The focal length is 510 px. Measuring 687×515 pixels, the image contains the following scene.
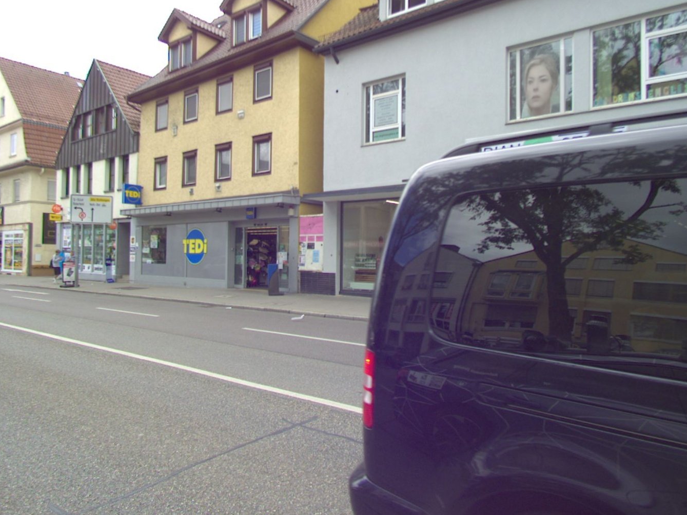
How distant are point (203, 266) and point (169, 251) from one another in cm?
243

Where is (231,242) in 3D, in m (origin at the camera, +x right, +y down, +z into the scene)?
(-4.45, -0.57, 19.90)

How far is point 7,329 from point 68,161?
22303 millimetres

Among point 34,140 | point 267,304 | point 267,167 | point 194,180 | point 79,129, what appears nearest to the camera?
point 267,304

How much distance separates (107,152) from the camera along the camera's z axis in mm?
25478

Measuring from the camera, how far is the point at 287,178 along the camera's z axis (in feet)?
58.9

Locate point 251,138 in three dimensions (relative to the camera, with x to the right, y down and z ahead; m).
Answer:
(-3.53, -4.42, 19.17)

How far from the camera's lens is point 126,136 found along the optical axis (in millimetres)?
24193

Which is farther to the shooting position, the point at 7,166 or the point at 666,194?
the point at 7,166

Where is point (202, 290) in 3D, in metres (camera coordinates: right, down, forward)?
(-5.52, 1.25, 19.69)

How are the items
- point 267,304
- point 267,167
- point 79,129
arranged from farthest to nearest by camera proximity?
point 79,129 → point 267,167 → point 267,304

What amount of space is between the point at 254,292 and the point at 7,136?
88.4ft

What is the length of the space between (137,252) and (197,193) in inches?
202

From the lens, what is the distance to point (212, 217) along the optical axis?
20.3m

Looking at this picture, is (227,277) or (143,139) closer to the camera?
(227,277)

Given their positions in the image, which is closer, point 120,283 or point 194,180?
point 194,180

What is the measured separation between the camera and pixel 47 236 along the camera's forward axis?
106 feet

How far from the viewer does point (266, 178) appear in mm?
18591

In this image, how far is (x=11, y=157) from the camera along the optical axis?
3327cm

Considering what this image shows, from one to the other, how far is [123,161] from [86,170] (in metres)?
3.72

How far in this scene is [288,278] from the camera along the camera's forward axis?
18.1 metres

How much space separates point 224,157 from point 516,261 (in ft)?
65.0

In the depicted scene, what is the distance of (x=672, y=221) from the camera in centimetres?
138
